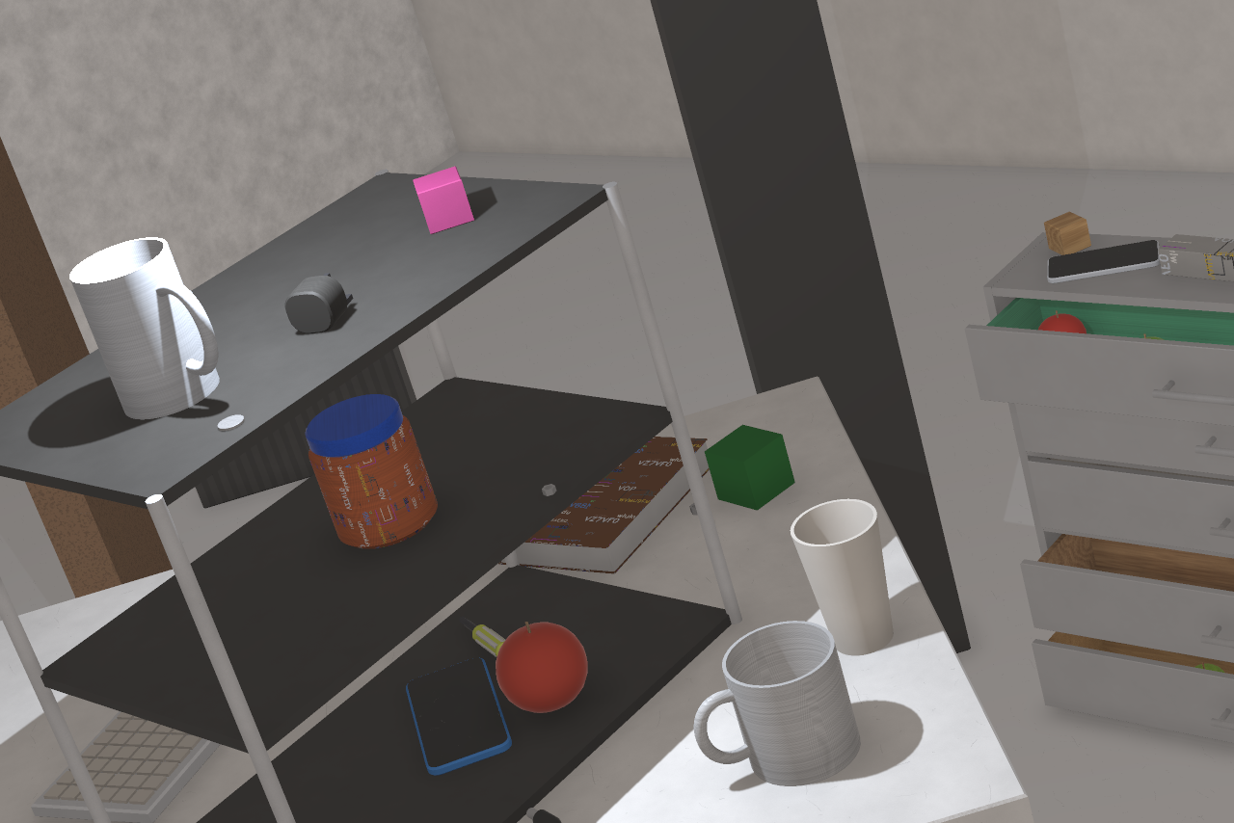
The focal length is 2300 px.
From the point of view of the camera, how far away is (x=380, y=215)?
6.191 feet

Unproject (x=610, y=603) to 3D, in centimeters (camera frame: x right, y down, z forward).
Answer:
(-0.6, 17.1, 204.5)

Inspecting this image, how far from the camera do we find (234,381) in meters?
1.655

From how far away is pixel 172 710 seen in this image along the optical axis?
1.673 metres

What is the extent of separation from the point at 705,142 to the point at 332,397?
1698mm

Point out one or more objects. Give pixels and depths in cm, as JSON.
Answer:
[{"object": "plug", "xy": [542, 816], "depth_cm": 178.0}, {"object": "phone", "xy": [457, 716], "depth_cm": 193.2}]

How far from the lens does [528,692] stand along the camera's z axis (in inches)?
74.00

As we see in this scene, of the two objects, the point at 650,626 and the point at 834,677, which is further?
the point at 650,626

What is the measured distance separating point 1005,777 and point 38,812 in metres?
0.851

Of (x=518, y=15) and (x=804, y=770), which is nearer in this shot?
(x=804, y=770)

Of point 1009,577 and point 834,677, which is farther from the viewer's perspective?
point 1009,577

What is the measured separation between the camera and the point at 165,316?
63.33 inches

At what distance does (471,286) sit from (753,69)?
58.32 inches

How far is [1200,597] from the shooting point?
3071 mm

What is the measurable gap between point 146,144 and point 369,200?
374.4 centimetres

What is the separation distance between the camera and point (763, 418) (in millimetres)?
2307

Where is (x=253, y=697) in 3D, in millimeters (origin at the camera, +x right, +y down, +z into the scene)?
(-263, 207, 1659)

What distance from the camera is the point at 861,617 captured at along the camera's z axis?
186.4cm
